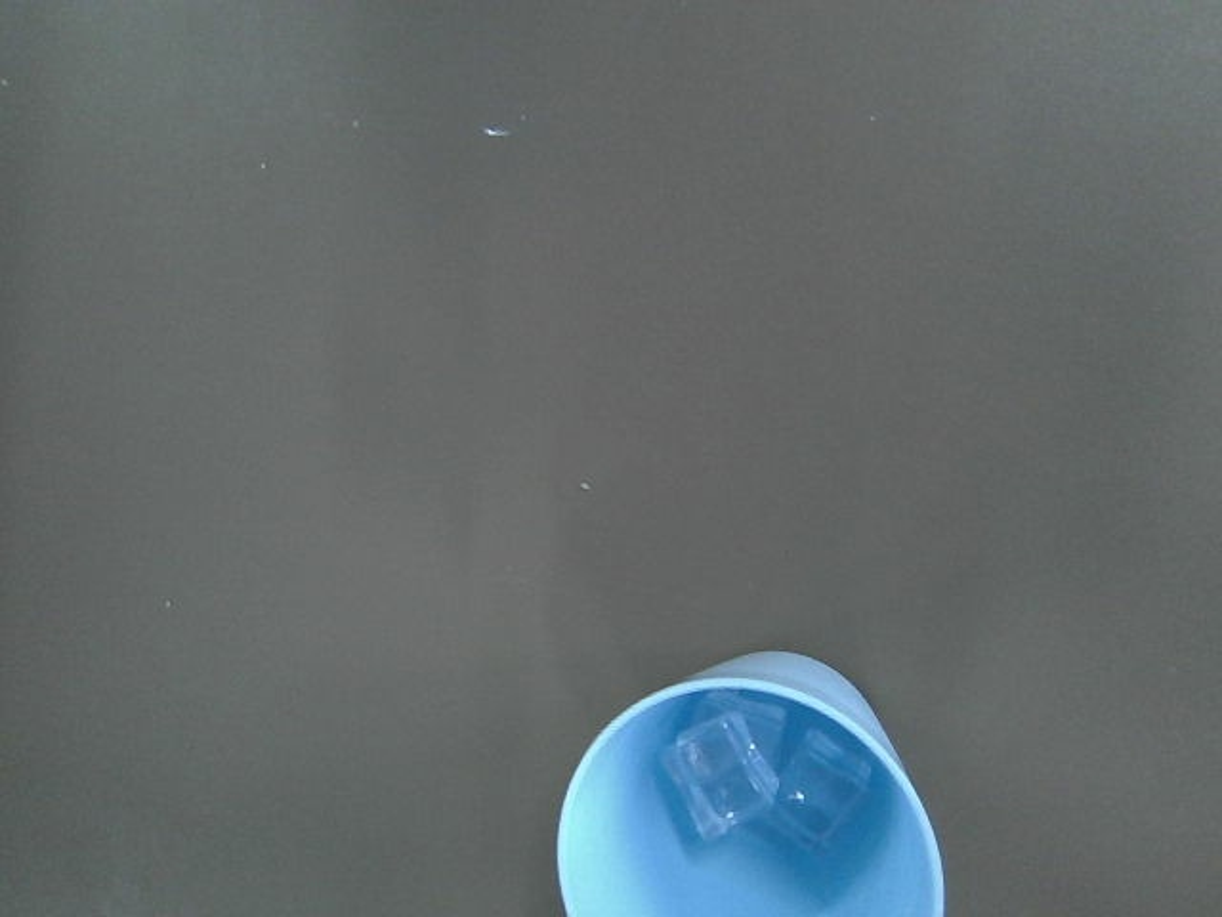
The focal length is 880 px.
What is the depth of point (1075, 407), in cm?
23.3
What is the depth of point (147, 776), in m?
0.315
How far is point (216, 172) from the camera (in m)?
0.312
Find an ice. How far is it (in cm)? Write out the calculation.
Position in the image: (722, 778)
Edge pixels: (697, 725), (746, 822)
Span in pixels = √((746 − 697)² + (822 − 725)²) = 109 px
Actual span ≈ 3.0 cm
Distance from the camera = focal length × actual span / span in pixels = 880 × 3.0 / 109 = 24.2 cm
